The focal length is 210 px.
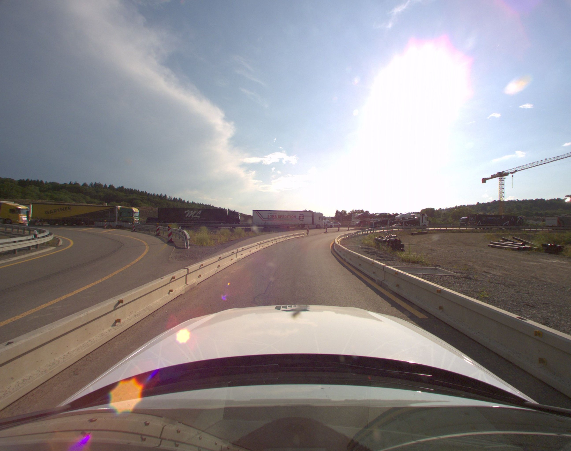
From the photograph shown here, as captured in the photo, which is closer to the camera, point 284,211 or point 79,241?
point 79,241

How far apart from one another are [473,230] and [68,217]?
282 ft

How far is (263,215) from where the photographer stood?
47.6 m

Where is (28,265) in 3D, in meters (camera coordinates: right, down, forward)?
(-10.67, 1.68, 8.71)

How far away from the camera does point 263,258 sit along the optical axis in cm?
986

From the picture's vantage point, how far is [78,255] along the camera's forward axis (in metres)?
11.5

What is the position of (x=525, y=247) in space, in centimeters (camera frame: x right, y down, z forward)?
(2163, 210, 1961)

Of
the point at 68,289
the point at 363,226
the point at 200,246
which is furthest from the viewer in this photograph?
the point at 363,226

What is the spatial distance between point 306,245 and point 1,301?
47.5ft

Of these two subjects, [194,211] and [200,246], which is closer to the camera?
[200,246]

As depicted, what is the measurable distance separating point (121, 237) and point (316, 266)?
24.5 metres

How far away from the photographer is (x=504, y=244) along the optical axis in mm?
22501

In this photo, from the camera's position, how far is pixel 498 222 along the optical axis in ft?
197

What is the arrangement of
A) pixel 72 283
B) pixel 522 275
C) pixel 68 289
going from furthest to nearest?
pixel 522 275, pixel 72 283, pixel 68 289

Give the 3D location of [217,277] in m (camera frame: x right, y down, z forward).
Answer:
(-2.12, 1.53, 6.24)

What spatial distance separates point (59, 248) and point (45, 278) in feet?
40.1

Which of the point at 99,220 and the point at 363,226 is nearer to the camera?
the point at 99,220

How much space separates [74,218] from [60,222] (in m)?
2.56

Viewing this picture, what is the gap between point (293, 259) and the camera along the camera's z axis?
9.74m

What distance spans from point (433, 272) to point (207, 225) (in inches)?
1630

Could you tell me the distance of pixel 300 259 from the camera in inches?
383

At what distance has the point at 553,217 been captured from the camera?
6497 cm

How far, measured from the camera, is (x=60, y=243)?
17.4 meters
